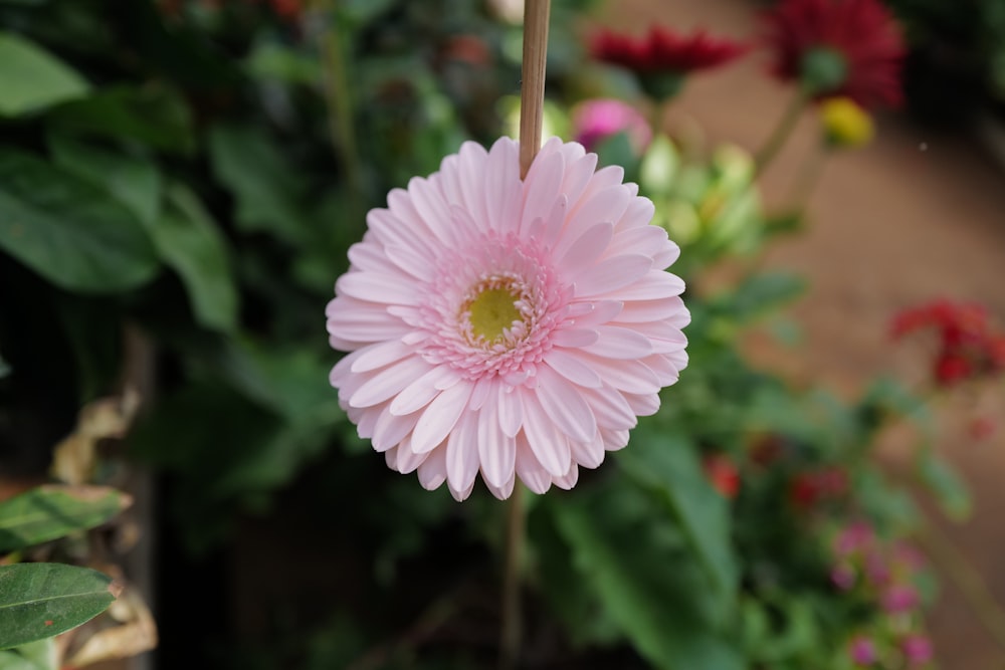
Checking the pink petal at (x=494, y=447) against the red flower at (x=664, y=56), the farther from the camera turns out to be the red flower.
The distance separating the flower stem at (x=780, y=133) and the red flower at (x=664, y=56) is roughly 0.10 m.
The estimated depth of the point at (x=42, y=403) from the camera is 0.60 m.
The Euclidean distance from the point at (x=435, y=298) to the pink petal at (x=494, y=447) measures 0.05 m.
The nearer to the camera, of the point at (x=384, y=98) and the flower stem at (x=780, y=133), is the flower stem at (x=780, y=133).
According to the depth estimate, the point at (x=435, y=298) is 0.36 m from the camera.
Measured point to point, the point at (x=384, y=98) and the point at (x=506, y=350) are 0.50 m apart.
